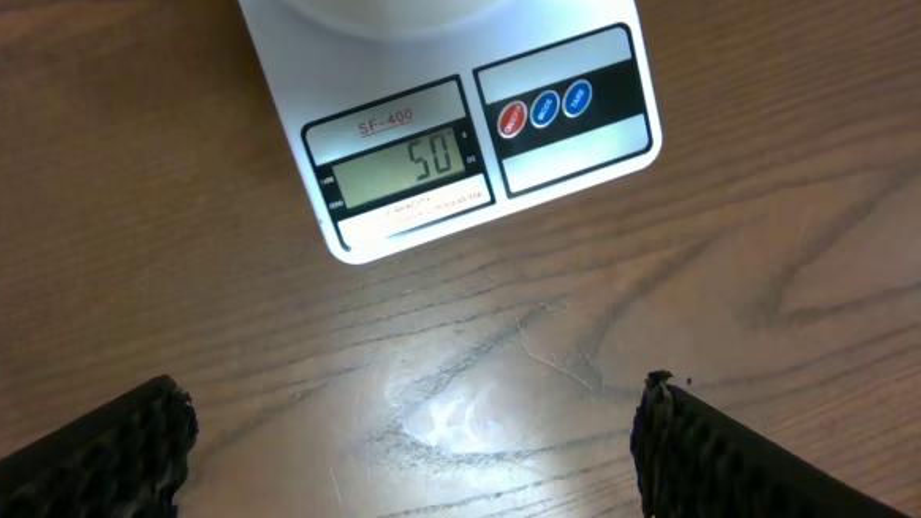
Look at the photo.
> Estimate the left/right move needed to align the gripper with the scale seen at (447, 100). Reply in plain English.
The horizontal offset in the image from the tool tip to the scale seen at (447, 100) is 0.012 metres to the right.
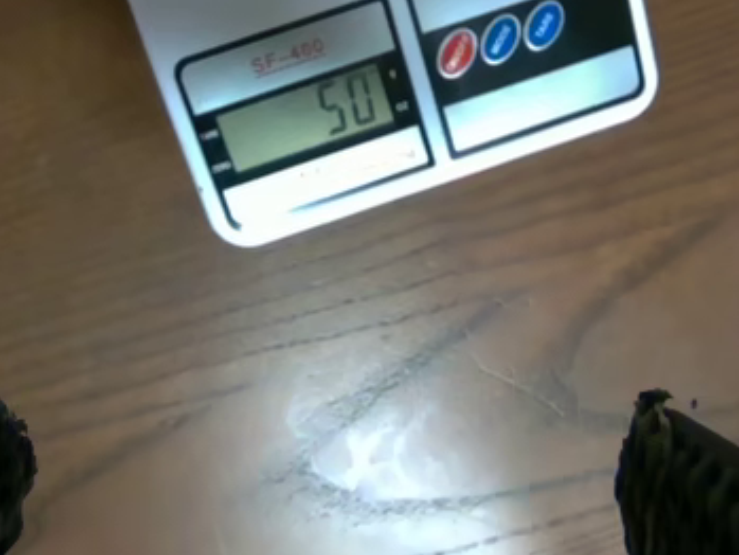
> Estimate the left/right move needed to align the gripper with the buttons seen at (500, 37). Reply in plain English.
The horizontal offset in the image from the tool tip to the buttons seen at (500, 37) is 0.053 metres to the right.
